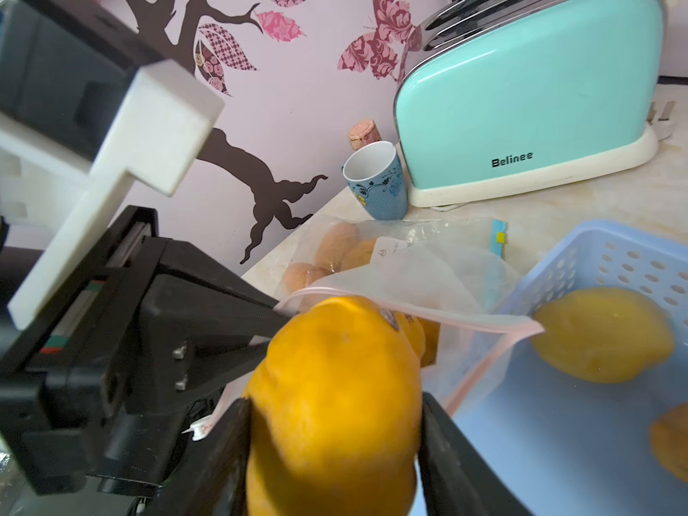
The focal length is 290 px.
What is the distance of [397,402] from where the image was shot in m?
0.077

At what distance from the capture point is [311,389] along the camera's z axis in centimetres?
7.5

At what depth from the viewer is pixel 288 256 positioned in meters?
0.533

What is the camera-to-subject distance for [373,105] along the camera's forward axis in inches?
23.02

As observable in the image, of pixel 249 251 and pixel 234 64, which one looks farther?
pixel 249 251

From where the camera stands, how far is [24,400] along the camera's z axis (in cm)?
7.9

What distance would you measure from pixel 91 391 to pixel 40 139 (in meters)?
0.068

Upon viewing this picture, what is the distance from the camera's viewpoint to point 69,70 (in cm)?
6.6

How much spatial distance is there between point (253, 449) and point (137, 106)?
0.293ft

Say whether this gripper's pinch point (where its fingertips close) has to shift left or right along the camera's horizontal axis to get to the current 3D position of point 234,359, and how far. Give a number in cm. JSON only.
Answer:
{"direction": "left", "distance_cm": 5.3}

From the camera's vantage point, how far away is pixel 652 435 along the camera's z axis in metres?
0.203

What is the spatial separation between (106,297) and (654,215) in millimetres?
457

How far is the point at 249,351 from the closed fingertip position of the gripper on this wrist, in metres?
0.071

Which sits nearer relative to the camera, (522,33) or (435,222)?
(522,33)

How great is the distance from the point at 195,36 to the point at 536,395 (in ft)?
1.909

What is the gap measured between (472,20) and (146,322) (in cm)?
39.3

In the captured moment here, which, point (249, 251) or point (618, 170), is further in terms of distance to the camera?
point (249, 251)

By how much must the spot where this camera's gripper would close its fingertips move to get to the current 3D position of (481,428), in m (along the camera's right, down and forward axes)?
(0.124, 0.093, 0.169)

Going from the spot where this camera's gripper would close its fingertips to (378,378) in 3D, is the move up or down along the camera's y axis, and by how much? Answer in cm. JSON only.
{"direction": "up", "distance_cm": 1.8}

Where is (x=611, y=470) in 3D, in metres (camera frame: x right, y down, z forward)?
(0.192, 0.142, 0.220)

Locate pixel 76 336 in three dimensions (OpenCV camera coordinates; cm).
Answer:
(-8.6, 2.4, 9.0)

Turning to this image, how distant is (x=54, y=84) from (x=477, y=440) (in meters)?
0.330

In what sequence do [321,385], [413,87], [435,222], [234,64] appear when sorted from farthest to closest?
[234,64], [435,222], [413,87], [321,385]

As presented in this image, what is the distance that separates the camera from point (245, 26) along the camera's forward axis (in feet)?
1.396

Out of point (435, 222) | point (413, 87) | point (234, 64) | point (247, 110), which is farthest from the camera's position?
point (247, 110)

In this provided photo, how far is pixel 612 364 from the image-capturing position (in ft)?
0.734

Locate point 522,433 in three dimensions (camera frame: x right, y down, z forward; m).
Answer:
(0.149, 0.136, 0.252)
